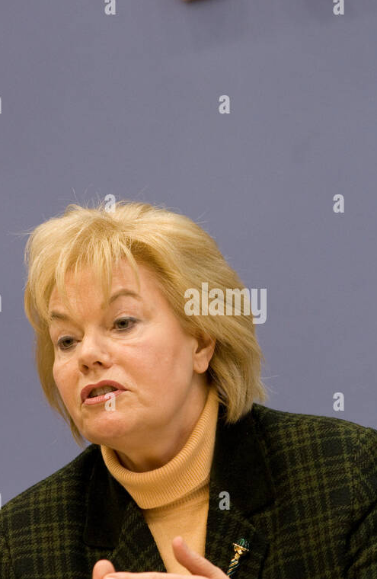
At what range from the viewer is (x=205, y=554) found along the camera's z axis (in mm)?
3199

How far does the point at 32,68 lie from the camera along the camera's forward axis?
5.22 meters

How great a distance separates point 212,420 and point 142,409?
0.28m

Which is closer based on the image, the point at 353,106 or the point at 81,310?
the point at 81,310

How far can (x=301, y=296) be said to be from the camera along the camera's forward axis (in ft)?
16.8

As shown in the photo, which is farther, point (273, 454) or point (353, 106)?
point (353, 106)

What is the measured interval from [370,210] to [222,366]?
1.69m

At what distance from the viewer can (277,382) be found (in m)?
5.11

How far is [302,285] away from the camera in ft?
16.8

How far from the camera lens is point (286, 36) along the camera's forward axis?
16.9 feet

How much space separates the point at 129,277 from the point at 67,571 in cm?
44

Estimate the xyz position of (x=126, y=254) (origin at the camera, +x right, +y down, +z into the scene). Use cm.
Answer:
(-9, -5, 330)

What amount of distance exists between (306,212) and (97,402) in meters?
2.05

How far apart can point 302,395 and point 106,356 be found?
1968 millimetres

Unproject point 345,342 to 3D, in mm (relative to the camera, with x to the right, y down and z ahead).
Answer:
(361, 122, 5087)

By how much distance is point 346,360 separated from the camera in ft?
16.7

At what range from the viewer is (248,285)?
5.10 meters

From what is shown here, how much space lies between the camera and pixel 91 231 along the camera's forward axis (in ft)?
11.1

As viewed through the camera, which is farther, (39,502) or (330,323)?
(330,323)

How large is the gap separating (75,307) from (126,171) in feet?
6.44

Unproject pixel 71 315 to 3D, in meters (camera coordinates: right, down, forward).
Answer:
(-0.17, 0.04, 3.24)
